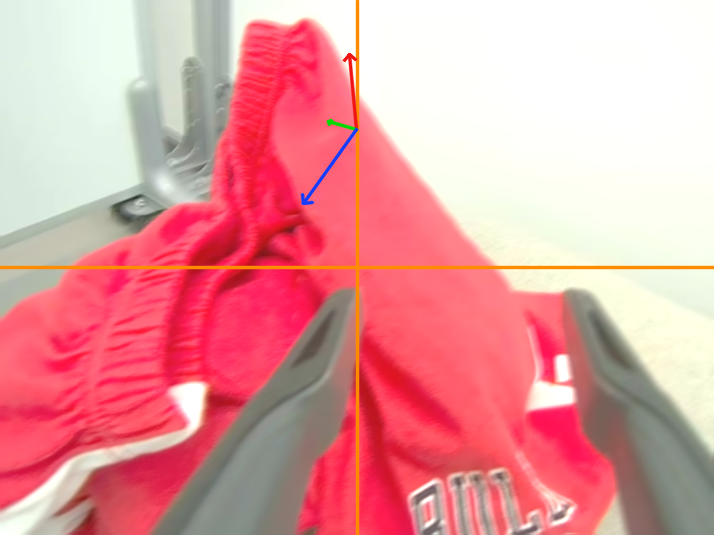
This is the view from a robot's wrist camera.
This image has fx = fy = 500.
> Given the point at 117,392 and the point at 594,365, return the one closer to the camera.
Out of the point at 117,392 and the point at 594,365, closest to the camera is the point at 594,365.
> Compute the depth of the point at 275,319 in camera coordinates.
The point at 275,319 has a depth from the camera of 0.160 m.
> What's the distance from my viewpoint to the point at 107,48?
The camera is separated from the point at 107,48 by 0.642 m.
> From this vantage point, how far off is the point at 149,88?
The distance between the lens and the point at 149,88 is 0.691 m.
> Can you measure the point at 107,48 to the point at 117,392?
The distance separating the point at 107,48 and the point at 117,392 is roughly 0.639 m.
